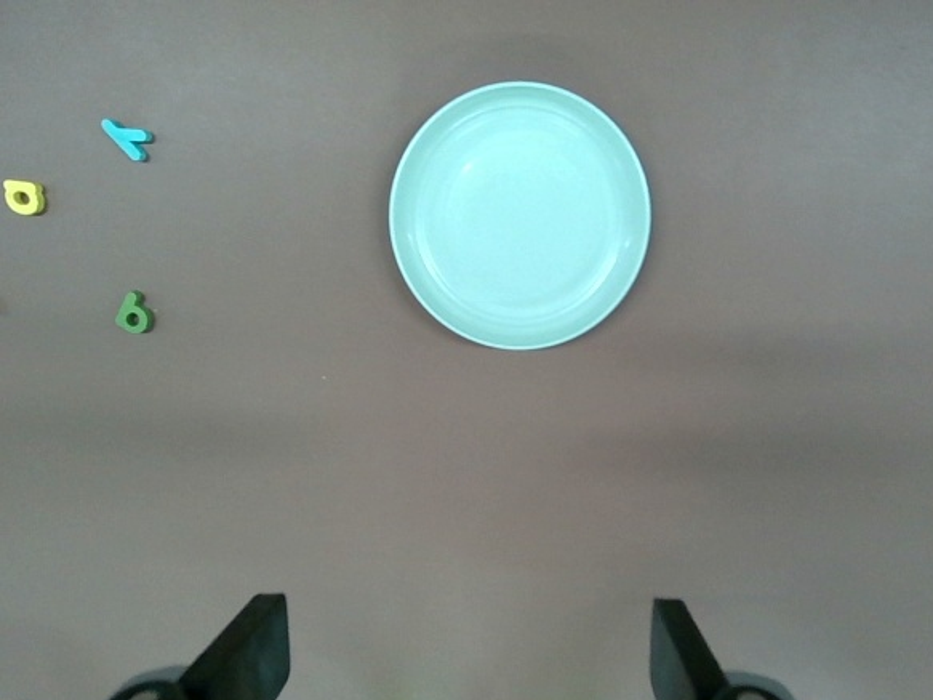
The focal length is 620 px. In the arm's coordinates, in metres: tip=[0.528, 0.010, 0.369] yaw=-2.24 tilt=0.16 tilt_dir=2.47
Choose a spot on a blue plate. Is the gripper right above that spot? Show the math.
Blue plate: at (520, 201)
Where the gripper would land: (497, 341)
Error right in the image ~ 0.019 m
Error up in the image ~ 0.110 m
Image right, in the arm's axes = (cos(yaw), sin(yaw)) = (cos(-2.24), sin(-2.24)) = (-0.620, -0.784)
Image up, in the arm's axes = (-sin(yaw), cos(yaw)) = (0.784, -0.620)
Move = error right * image right + error up * image up = 0.019 * (-0.620, -0.784) + 0.110 * (0.784, -0.620) = (0.074, -0.083) m
New position = tip + move = (0.528, 0.010) + (0.074, -0.083) = (0.602, -0.073) m
Length of the move = sqrt(0.074**2 + (-0.083)**2) = 0.111 m
Lined up (within 0.02 m)? 0.111 >= 0.02, so no
